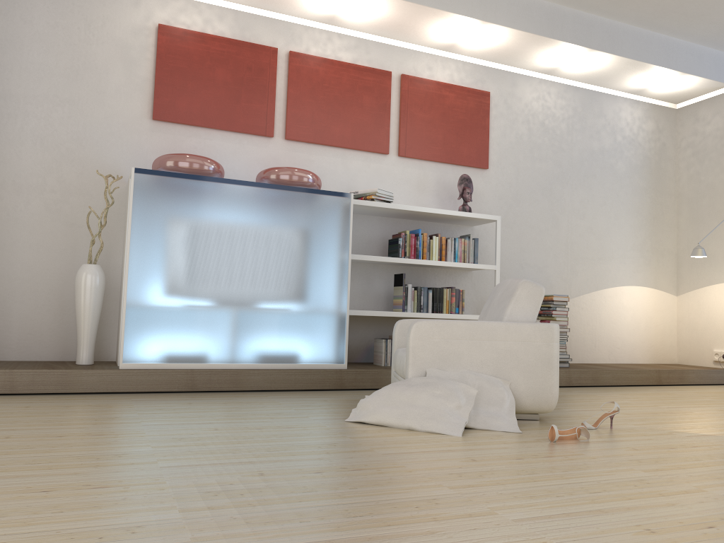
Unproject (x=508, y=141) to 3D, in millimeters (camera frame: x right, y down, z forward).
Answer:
(1516, -1348, 6479)

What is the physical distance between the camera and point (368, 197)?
5.42m

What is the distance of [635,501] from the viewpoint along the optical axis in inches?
81.7

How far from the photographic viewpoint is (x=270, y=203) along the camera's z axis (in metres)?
4.74

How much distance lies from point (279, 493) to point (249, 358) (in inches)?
104

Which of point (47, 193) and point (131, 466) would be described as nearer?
point (131, 466)

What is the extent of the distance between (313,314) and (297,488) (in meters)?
2.78

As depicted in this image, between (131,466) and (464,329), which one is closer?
(131,466)

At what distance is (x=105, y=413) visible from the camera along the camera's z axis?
11.3 feet

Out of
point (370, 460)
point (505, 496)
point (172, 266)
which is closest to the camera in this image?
point (505, 496)

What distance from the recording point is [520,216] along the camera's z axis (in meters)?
6.49

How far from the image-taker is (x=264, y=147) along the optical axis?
5447 mm

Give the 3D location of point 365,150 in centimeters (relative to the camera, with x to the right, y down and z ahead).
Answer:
(4, -112, 580)

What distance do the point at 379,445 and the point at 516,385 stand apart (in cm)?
113

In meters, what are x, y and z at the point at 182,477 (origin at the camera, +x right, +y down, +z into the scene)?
(-0.62, 0.71, 2.17)

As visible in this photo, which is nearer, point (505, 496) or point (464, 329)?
point (505, 496)

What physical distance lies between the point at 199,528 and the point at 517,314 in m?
2.55

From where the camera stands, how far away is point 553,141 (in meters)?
6.71

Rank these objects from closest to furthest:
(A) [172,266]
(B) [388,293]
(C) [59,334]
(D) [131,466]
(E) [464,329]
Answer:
1. (D) [131,466]
2. (E) [464,329]
3. (A) [172,266]
4. (C) [59,334]
5. (B) [388,293]

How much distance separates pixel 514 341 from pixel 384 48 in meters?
3.50

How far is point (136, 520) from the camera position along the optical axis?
67.7 inches

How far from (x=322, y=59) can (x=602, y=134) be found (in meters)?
3.34

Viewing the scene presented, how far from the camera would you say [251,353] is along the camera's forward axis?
4623 mm
